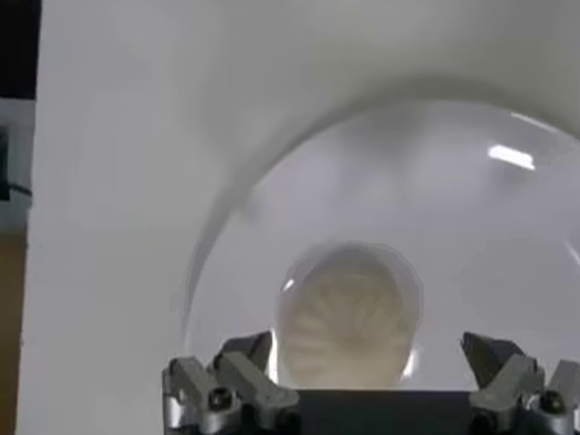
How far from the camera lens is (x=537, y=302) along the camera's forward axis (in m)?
0.309

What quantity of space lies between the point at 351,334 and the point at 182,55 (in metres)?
0.207

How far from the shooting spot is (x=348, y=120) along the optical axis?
0.974ft

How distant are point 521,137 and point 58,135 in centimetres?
29.1

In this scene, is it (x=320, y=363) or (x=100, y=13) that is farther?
(x=100, y=13)

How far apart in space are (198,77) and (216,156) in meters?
0.053

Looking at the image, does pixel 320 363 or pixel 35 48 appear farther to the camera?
pixel 35 48

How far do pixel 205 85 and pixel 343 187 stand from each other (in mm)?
112

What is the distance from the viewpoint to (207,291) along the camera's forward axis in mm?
308

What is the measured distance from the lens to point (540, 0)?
0.318 metres

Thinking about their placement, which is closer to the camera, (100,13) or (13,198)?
(100,13)

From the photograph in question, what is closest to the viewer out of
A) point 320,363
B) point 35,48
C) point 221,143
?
point 320,363

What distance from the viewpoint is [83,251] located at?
0.333 m

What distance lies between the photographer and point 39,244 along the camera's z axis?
1.101ft

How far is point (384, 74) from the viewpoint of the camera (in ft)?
1.061

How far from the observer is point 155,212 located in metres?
0.331

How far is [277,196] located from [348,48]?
0.359 feet

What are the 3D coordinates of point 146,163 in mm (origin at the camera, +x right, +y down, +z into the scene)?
(-91, -35, 333)

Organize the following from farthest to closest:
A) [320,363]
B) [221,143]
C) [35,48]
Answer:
[35,48] → [221,143] → [320,363]

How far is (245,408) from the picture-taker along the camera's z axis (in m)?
0.157

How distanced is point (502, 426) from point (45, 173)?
307mm

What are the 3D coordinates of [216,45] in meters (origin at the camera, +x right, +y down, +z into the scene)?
(-0.046, -0.111, 0.332)

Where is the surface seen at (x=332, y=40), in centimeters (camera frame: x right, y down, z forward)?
(2.9, -11.5, 32.7)
